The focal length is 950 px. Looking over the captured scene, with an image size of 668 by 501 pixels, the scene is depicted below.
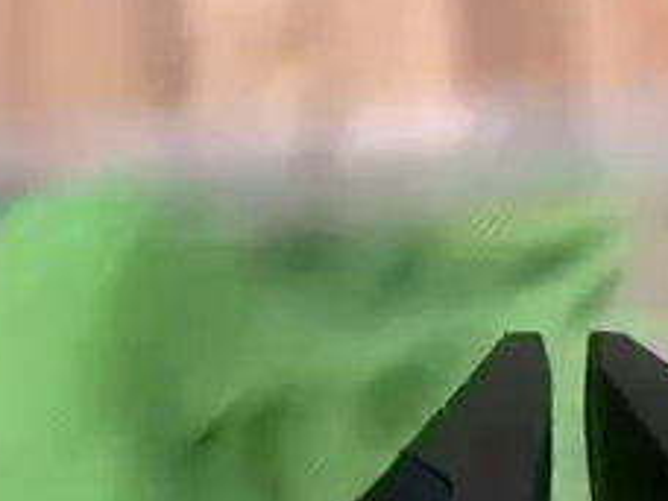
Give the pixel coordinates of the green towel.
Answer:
[206, 411]

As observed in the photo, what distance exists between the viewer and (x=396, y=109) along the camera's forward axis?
32.8cm

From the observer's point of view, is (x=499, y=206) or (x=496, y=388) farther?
(x=499, y=206)

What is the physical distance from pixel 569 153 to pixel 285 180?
98mm

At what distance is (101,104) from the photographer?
33.7 centimetres

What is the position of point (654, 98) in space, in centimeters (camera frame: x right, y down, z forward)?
(11.3, -5.3, 31.9)

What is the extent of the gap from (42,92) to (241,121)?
0.222 ft

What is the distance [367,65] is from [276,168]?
4.7cm

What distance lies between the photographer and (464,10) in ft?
1.066

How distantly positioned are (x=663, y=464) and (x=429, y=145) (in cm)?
26.0

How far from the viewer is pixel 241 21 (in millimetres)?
332

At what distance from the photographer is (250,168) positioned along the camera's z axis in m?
0.330

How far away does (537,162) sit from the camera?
0.324m

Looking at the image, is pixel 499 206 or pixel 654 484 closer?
pixel 654 484

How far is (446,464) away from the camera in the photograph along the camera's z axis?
7.2 cm

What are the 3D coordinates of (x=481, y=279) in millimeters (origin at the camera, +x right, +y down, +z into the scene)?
(50, 10, 313)

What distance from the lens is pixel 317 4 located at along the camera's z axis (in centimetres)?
32.9
